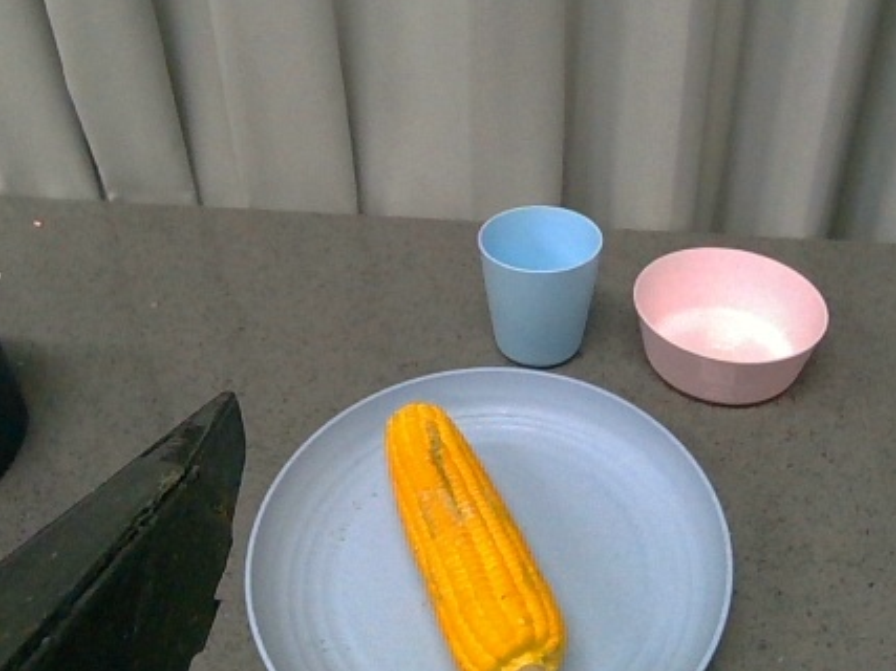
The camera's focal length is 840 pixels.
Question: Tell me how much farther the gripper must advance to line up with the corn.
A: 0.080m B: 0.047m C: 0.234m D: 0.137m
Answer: D

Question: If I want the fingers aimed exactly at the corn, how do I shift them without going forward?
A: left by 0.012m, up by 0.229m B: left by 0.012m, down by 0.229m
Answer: B

